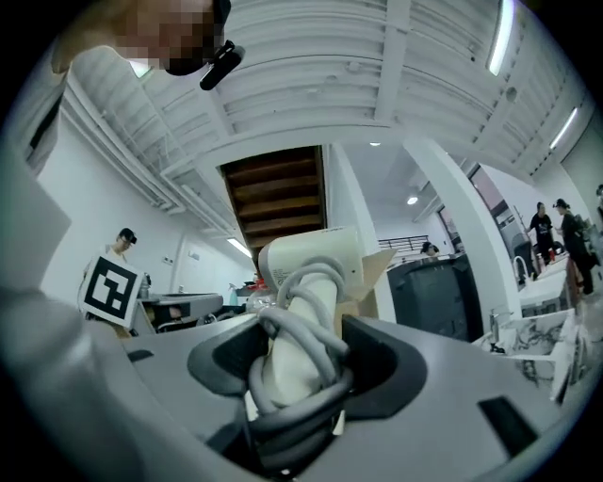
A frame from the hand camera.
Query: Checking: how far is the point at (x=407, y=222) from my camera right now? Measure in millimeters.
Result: About 6038 mm.
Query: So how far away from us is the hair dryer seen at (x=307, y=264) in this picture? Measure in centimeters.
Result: That's 13.6 cm.
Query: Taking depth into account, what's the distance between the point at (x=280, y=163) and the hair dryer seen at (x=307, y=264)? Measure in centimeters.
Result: That's roughly 178.5 cm.
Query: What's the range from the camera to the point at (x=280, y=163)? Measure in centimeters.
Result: The depth is 157.5 cm.
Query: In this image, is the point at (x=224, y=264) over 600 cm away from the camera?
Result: no
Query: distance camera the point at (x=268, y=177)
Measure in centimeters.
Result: Depth: 172.0 cm.
